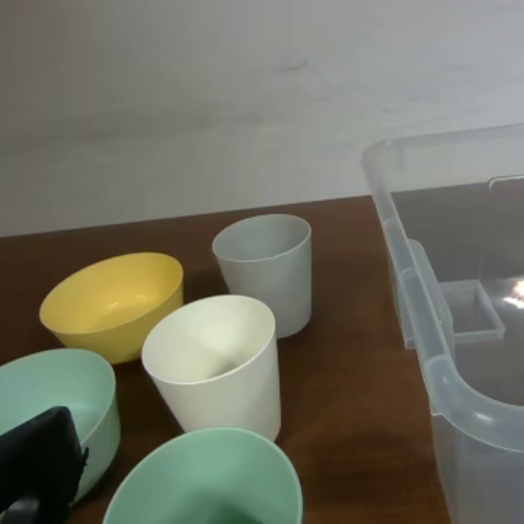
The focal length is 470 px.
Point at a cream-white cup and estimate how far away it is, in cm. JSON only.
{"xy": [210, 347], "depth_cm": 31.0}
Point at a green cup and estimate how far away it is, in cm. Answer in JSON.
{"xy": [216, 478], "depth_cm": 21.5}
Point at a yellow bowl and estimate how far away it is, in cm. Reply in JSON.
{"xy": [102, 307], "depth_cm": 44.5}
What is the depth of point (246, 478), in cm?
21.1
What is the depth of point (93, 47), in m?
0.540
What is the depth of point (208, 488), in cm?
21.6
